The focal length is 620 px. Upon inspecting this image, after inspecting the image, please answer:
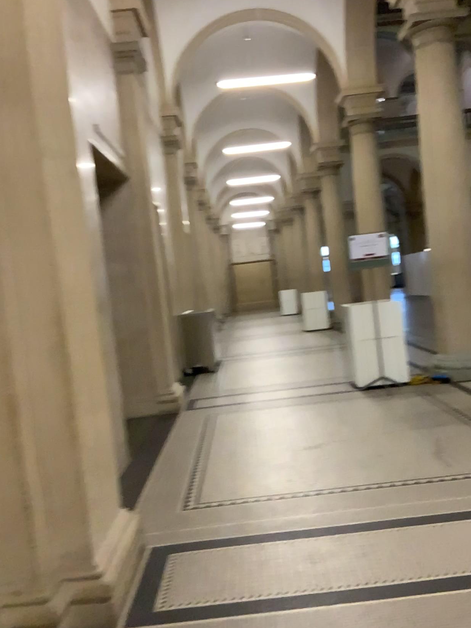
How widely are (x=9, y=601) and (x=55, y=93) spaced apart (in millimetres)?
2226

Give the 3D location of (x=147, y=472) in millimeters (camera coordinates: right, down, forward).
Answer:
(-684, 1222, 4779)

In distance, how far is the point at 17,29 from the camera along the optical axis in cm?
269

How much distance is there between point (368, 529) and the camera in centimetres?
329

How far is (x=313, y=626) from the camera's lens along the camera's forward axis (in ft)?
8.00

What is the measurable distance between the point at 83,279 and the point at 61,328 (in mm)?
371

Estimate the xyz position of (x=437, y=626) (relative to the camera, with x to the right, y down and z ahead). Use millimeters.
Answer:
(776, 1205, 2345)

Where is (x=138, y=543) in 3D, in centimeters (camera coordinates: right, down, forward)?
(-54, 129, 346)

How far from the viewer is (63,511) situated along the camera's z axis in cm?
272

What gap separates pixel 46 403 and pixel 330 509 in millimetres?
1855

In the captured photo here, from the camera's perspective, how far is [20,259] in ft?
8.62

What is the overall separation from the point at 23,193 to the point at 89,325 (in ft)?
2.37

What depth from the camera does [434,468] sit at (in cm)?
410

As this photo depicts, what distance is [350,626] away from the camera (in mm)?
2410

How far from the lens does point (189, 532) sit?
3.52 metres

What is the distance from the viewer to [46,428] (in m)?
2.66
